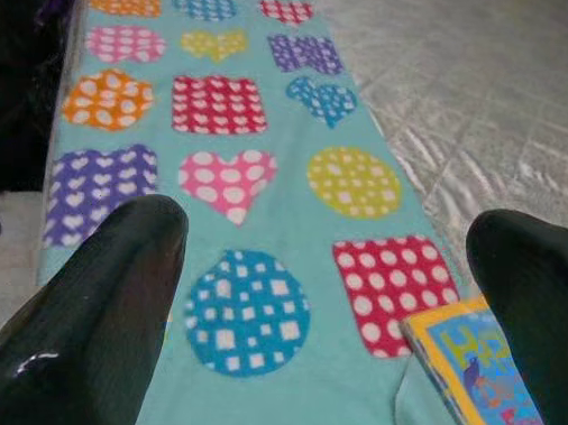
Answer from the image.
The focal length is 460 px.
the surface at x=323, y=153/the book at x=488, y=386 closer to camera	The book at x=488, y=386.
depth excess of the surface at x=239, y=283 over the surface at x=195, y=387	8 centimetres.
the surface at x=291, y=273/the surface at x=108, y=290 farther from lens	The surface at x=291, y=273.
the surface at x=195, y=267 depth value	47 centimetres.
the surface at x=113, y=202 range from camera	50 centimetres.
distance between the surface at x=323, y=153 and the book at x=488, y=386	35 centimetres.
